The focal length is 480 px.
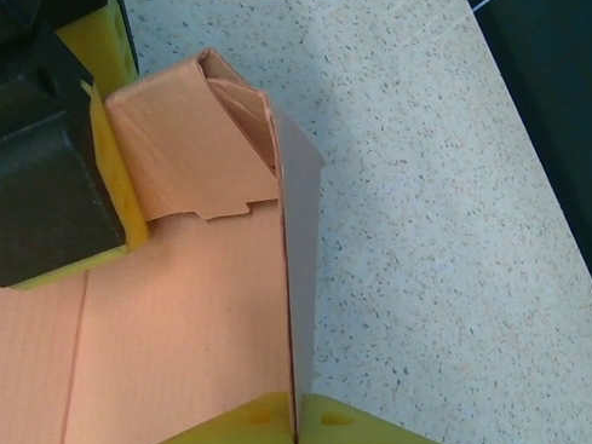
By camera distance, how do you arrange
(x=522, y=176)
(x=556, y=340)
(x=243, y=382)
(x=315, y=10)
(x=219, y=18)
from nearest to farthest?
(x=243, y=382) → (x=219, y=18) → (x=315, y=10) → (x=556, y=340) → (x=522, y=176)

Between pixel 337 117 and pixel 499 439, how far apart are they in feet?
0.769

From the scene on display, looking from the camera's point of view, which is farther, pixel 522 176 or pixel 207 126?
pixel 522 176

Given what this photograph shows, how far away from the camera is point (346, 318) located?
26.3 centimetres

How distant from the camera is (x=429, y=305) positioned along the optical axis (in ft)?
0.992

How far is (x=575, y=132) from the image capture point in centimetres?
42.9

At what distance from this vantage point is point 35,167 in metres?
0.091

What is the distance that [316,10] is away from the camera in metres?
0.323

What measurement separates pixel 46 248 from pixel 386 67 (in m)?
0.292

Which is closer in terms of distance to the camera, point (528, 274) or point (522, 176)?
point (528, 274)

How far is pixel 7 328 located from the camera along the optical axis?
0.476 ft

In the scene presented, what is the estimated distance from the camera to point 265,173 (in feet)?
0.391

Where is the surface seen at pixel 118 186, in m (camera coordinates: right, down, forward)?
(-0.043, -0.008, 0.114)

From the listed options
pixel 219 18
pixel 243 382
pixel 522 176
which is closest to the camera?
pixel 243 382

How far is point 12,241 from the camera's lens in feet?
0.350

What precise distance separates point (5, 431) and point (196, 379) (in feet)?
0.215

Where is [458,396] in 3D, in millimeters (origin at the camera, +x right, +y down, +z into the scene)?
(102, 110, 294)

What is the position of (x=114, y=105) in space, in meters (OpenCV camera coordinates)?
(-0.041, -0.026, 0.107)

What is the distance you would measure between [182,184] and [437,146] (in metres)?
0.269

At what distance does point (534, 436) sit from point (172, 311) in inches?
11.86

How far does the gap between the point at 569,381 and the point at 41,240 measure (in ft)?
1.292

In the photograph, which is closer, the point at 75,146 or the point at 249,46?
the point at 75,146

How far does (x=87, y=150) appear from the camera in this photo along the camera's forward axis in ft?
0.316
